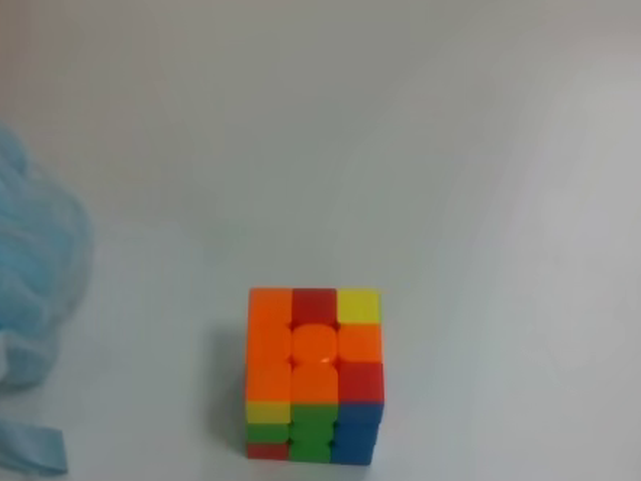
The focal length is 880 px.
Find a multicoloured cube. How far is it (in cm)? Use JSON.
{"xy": [315, 383], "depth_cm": 31.5}
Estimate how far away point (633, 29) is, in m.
0.531
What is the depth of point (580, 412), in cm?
38.5
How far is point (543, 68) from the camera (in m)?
0.504
